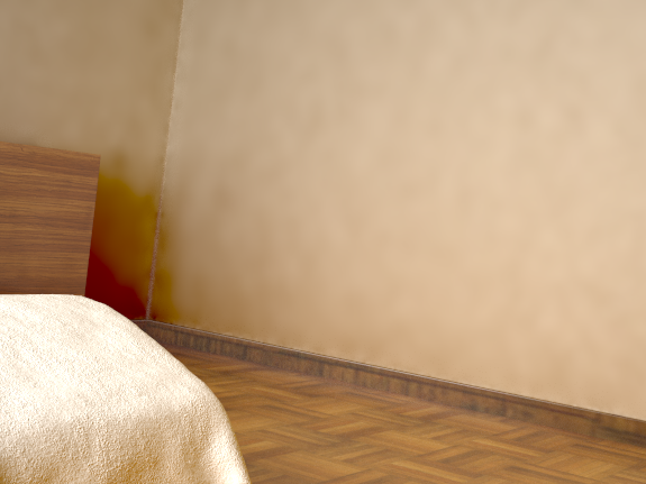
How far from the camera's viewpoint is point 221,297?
4995 mm

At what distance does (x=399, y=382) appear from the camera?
14.2ft

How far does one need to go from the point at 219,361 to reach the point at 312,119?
1.22 m

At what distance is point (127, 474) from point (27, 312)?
45 centimetres

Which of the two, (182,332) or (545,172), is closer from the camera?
(545,172)

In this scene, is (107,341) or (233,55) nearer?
(107,341)

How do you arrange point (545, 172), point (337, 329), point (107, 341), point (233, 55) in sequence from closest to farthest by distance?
point (107, 341) → point (545, 172) → point (337, 329) → point (233, 55)

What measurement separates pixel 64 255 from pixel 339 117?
136 cm

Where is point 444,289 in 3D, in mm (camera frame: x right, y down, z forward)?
(517, 200, 4226)

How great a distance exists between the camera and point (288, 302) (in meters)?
4.74

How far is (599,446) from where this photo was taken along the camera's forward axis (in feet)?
11.9

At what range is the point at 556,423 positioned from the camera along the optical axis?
3.89m

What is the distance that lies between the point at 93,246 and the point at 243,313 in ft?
2.64

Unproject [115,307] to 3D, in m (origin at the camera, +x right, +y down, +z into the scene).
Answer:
(-1.04, 0.32, 5.12)

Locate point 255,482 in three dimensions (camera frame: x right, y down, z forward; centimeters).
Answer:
(-18, 65, 280)

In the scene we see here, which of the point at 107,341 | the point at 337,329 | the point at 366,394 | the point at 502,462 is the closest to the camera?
the point at 107,341

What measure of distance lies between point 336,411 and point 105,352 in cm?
192

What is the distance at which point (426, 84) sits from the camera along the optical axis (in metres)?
4.31

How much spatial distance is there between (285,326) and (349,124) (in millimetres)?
1000

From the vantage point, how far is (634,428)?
370cm

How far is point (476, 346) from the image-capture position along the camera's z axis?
412 cm

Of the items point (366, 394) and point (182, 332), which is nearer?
point (366, 394)

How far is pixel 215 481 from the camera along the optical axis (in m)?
1.98
